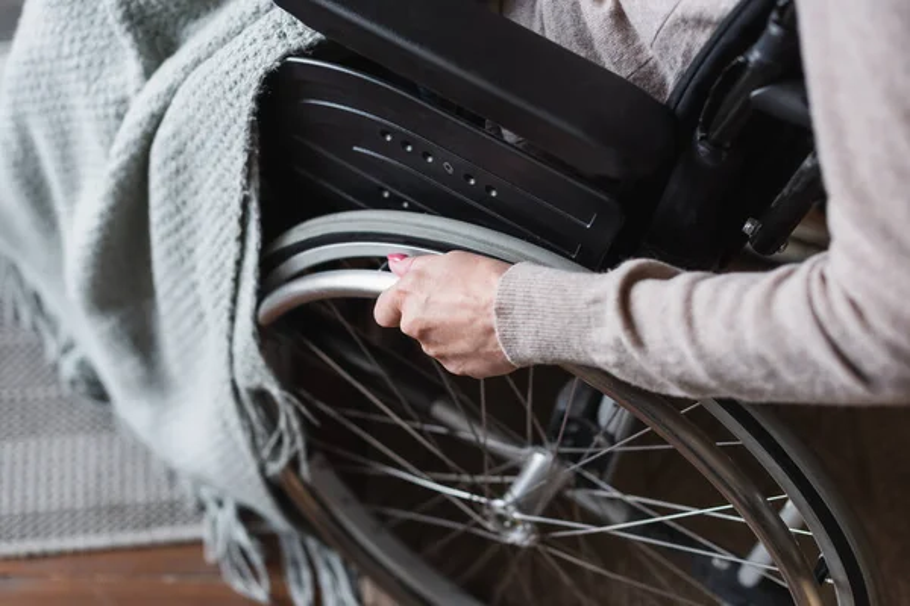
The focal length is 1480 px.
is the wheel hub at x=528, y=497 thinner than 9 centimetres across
Yes
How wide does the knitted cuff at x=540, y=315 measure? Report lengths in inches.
Looks like 2.9 inches.
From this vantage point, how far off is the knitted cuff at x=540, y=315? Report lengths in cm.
Estimated at 111.2 centimetres.
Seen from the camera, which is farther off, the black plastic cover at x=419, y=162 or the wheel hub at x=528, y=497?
It's the wheel hub.
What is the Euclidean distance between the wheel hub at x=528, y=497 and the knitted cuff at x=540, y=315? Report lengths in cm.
Around 40.5 centimetres.
